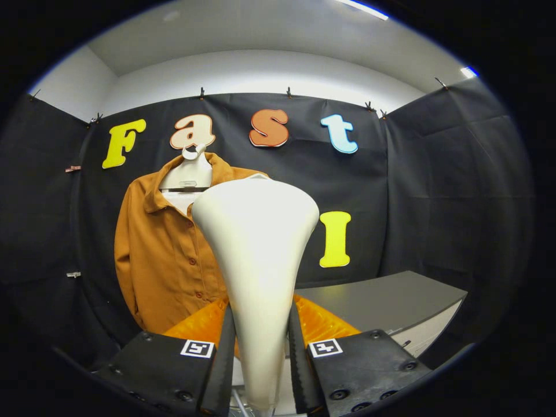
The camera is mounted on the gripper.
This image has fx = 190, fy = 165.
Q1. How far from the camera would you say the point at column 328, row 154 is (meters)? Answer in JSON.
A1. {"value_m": 0.94}

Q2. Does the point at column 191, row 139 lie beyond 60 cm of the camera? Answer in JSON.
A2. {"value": true}

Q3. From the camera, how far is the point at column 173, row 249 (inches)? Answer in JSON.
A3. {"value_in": 14}

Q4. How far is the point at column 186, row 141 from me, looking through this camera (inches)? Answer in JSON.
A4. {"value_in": 31}

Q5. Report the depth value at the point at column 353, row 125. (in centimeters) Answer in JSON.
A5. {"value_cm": 99}

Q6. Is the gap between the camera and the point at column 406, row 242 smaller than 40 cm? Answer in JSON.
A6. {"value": false}

